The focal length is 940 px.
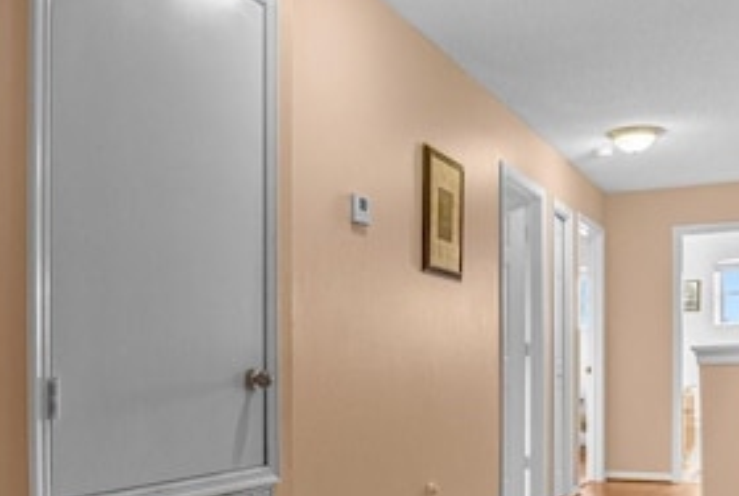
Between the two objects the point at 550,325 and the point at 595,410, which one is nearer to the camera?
the point at 550,325

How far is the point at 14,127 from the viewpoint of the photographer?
2.01 metres

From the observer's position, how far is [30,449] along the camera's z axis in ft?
6.43

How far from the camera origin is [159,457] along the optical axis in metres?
2.34

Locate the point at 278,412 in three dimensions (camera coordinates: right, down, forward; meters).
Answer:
(-0.28, 0.51, 2.85)

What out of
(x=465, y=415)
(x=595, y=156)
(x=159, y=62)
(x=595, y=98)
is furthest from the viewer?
(x=595, y=156)

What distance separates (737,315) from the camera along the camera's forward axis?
33.5ft

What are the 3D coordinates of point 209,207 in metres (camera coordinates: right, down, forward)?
(-0.44, -0.11, 2.63)

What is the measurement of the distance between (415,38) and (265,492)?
7.92 feet

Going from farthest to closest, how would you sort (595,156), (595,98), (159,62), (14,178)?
(595,156) → (595,98) → (159,62) → (14,178)

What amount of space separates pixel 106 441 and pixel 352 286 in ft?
5.16

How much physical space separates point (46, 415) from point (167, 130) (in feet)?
2.76

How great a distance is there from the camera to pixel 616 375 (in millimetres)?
8064

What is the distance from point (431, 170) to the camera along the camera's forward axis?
172 inches

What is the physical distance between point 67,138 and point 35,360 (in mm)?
509

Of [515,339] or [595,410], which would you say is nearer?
[515,339]

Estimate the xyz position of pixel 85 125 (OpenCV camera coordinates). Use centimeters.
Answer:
(-65, -28, 221)

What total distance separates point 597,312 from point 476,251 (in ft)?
11.5

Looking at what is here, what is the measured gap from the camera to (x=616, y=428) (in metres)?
7.99

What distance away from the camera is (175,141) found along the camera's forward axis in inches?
98.9

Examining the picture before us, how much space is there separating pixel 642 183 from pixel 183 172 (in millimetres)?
6092

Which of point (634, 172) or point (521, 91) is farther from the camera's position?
point (634, 172)

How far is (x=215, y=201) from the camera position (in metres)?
2.66
